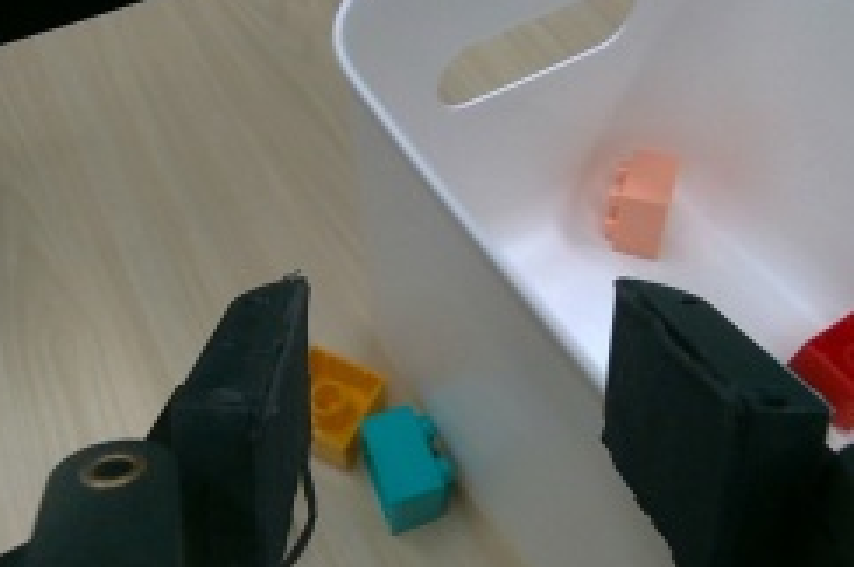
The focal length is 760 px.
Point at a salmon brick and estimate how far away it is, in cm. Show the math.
Pixel: (645, 201)
Opposite edges: (627, 255), (648, 152)
Apparent size = sqrt((648 - 627)^2 + (255 - 152)^2) = 105 px
True size ≈ 4.4 cm
Depth = focal length * true size / apparent size = 760 * 4.4 / 105 = 31.8 cm
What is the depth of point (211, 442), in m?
0.070
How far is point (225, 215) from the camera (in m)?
0.352
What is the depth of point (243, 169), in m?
0.368
